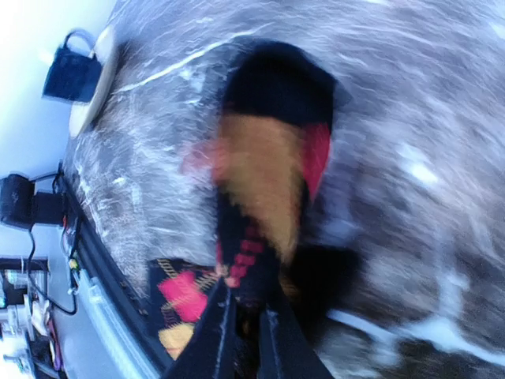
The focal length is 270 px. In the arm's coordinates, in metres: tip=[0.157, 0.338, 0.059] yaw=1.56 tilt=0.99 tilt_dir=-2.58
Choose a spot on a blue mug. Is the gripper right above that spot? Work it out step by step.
Blue mug: pixel (74, 73)
Where the gripper would land: (319, 269)
Offset right in the image ≈ -0.338 m
Offset up in the image ≈ 0.250 m
Image right, in the arm's axes = (cos(yaw), sin(yaw)) = (cos(1.56), sin(1.56)) = (0.011, 1.000)
Image up, in the arm's axes = (-sin(yaw), cos(yaw)) = (-1.000, 0.011)
Move = offset right * image right + offset up * image up = -0.338 * (0.011, 1.000) + 0.250 * (-1.000, 0.011) = (-0.254, -0.335) m
Goal = tip + move = (0.157, 0.338) + (-0.254, -0.335) = (-0.097, 0.003) m
Distance to move = sqrt((-0.254)^2 + (-0.335)^2) = 0.420 m
Lined up (within 0.02 m)? 0.420 >= 0.02, so no
